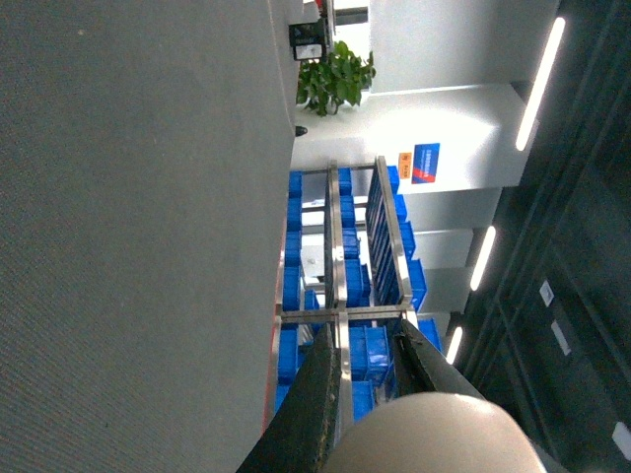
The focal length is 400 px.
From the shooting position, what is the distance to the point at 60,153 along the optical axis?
0.223m

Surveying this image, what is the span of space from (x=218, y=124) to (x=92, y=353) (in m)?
0.373

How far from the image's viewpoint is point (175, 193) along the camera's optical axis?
38.5 cm

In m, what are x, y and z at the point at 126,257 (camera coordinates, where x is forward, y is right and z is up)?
(0.286, -0.144, -0.009)

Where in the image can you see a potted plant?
(335,80)

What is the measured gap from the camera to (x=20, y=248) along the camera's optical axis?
191 millimetres

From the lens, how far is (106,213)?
26.4cm

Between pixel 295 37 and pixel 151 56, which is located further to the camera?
pixel 295 37

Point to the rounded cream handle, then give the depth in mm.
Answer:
[444,434], 67 mm

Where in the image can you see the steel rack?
(340, 267)

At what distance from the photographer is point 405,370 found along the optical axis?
91mm

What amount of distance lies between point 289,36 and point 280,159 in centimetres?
49.2

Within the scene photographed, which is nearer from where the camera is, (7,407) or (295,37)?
(7,407)

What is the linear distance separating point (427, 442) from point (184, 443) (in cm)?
38.8

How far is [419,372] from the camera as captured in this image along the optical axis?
0.084 meters

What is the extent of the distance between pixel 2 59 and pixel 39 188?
62 mm

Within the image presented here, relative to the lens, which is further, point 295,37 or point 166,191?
point 295,37

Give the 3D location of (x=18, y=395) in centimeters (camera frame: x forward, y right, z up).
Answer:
(18.7, -14.6, -7.2)

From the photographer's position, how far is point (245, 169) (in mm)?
685

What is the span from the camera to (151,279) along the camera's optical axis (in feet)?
1.069
